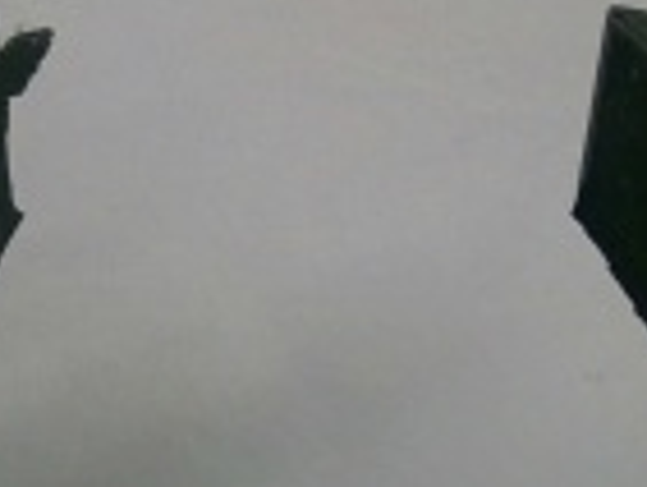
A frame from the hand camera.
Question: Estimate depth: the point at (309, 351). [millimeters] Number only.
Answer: 168

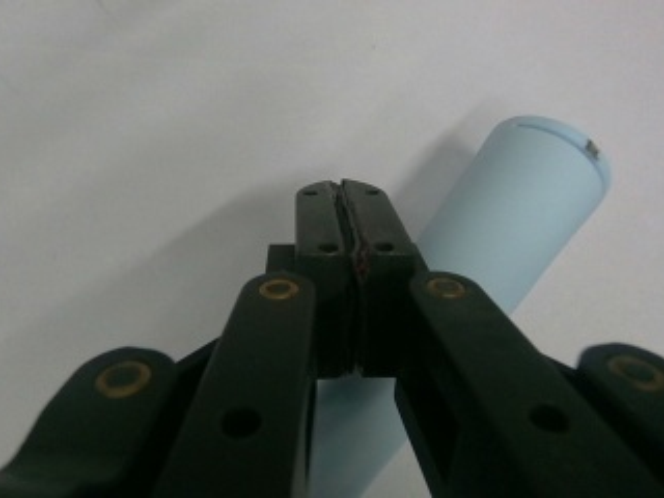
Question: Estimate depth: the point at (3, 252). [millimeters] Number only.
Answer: 103

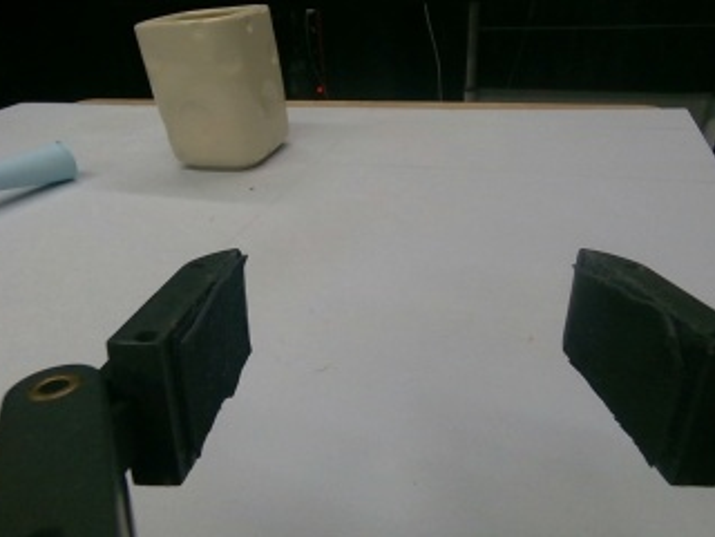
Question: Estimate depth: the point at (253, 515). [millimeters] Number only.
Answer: 147

